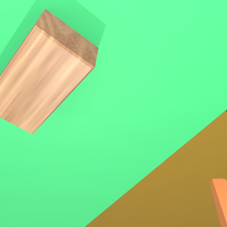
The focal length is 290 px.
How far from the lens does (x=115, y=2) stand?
0.208 meters

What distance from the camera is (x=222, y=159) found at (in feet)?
4.589

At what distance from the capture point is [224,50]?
0.748 feet

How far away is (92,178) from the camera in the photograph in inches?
13.82

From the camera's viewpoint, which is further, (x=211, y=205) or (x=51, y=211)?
(x=211, y=205)

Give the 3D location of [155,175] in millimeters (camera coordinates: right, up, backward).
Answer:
(225, -333, -1513)

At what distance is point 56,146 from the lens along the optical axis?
0.315m

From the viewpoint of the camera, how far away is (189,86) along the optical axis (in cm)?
25.3

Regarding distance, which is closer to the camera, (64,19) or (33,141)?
(64,19)

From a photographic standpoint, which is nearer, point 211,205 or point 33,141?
point 33,141

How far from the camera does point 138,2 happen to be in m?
0.207

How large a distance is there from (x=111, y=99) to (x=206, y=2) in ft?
0.382

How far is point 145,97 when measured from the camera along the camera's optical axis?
26.4 cm

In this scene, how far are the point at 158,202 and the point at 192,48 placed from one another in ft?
5.177

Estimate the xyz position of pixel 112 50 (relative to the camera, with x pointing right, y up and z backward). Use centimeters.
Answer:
(0.0, 5.1, -23.4)

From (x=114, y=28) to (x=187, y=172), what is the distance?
137.5 cm

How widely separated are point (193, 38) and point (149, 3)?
4.6cm
